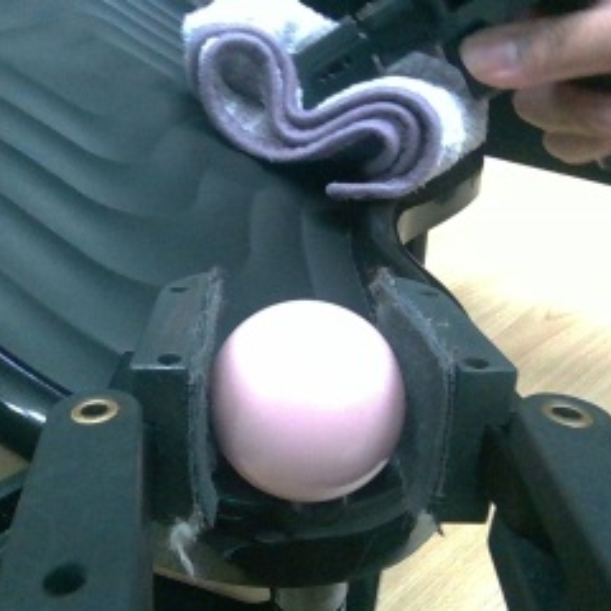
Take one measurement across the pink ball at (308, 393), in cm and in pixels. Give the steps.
True span ≈ 3.2 cm
Endpoints: (308, 301), (308, 500)
Apparent span = 500 - 301 = 199 px
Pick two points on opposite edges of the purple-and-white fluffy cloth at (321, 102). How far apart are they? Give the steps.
True span ≈ 11.7 cm
Endpoints: (186, 49), (458, 156)
Apparent span = sqrt((458 - 186)^2 + (156 - 49)^2) = 292 px
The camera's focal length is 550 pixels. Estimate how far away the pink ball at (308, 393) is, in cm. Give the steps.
Depth = focal length * true span / apparent span = 550 * 3.2 / 199 = 8.8 cm
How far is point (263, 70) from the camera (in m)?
0.216
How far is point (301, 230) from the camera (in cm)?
19.7
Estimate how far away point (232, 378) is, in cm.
8.8
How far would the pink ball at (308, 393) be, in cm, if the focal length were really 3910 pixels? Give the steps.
Depth = focal length * true span / apparent span = 3910 * 3.2 / 199 = 62.9 cm
